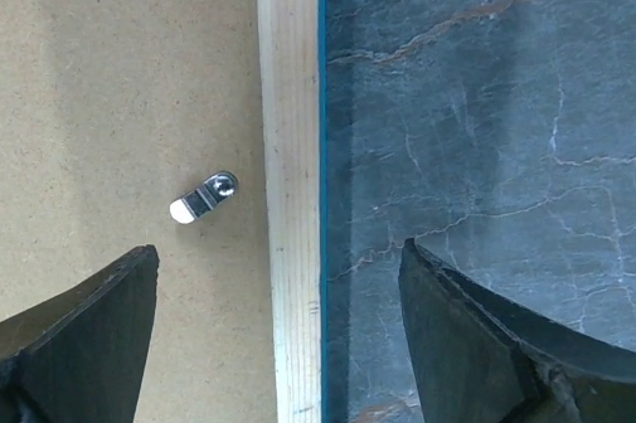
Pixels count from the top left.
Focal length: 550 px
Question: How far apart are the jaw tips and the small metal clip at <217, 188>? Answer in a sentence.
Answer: The gap from the gripper tips to the small metal clip at <217, 188> is around 0.028 m.

